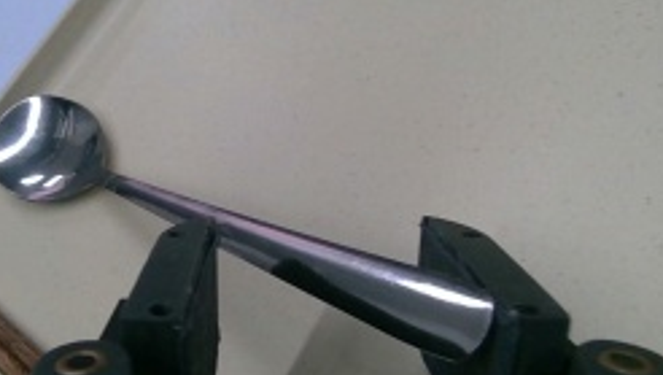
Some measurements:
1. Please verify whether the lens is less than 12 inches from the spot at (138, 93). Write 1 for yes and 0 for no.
1
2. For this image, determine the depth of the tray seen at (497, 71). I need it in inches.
5.9 inches
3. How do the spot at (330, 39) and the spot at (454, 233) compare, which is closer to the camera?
The spot at (454, 233)
